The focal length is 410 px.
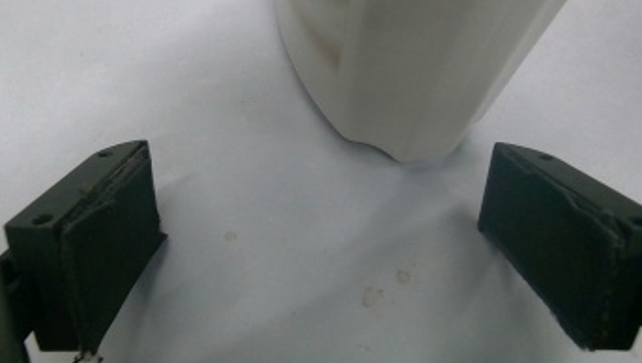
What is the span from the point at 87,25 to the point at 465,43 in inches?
4.58

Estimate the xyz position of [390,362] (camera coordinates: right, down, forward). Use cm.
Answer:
(1.5, 3.9, 9.1)

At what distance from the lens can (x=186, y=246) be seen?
97 millimetres

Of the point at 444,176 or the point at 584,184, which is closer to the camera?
the point at 584,184

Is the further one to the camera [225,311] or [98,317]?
[225,311]

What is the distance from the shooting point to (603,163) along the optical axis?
0.387 feet

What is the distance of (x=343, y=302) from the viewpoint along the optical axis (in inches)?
3.75

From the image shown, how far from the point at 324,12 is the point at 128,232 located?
0.059 metres

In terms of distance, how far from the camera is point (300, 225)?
4.01 inches

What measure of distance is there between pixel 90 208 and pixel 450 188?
86mm

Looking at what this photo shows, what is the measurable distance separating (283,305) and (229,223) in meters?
0.024

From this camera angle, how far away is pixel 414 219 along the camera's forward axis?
0.347 ft

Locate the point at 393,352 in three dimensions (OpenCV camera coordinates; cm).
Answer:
(1.6, 3.8, 9.2)

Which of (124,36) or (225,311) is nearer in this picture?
(225,311)

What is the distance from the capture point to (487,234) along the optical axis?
10.0 cm

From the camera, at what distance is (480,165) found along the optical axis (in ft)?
0.375

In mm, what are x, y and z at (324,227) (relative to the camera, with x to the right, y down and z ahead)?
(1, 11, 102)

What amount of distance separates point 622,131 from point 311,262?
3.92 inches

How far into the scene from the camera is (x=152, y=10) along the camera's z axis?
0.128 metres

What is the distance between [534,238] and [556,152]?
5.1cm

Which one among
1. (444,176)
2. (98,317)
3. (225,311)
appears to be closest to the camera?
(98,317)

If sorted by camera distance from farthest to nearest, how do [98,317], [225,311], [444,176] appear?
1. [444,176]
2. [225,311]
3. [98,317]

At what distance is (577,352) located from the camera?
0.096m
